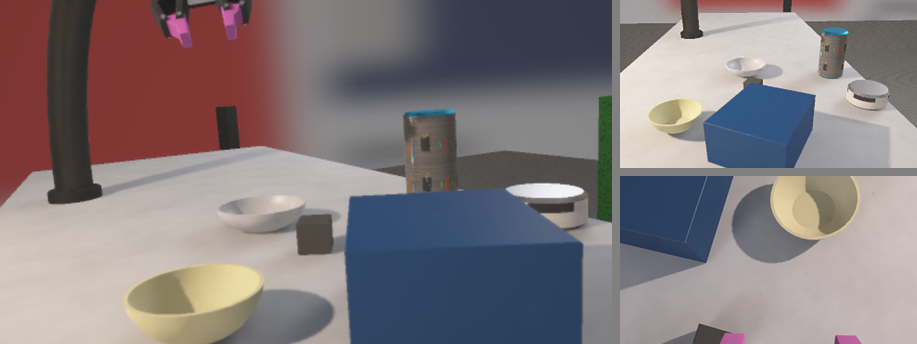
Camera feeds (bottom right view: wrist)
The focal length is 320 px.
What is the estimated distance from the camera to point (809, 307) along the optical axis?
344 millimetres

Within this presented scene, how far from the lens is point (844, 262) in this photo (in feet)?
1.162

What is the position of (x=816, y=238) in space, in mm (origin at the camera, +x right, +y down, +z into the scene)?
(49, -22, 331)

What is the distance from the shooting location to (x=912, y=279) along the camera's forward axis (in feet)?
1.121

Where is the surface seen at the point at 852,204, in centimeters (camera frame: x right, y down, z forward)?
(9.0, -6.0, 34.9)

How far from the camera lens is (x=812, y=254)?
0.360 m

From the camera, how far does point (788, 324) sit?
34.1 centimetres

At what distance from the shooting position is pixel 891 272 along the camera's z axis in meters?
0.346

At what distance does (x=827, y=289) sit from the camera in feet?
1.141

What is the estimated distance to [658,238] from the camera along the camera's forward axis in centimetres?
31.1

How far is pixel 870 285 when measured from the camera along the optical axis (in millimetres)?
344
